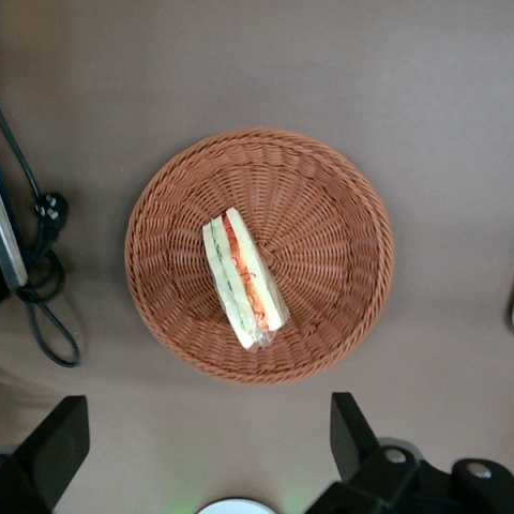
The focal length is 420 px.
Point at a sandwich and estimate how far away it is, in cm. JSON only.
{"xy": [252, 300], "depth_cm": 41.1}
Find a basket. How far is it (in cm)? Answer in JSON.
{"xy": [314, 214], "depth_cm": 47.7}
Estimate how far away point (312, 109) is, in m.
0.459
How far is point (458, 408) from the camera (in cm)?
57.1
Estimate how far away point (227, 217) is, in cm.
45.5
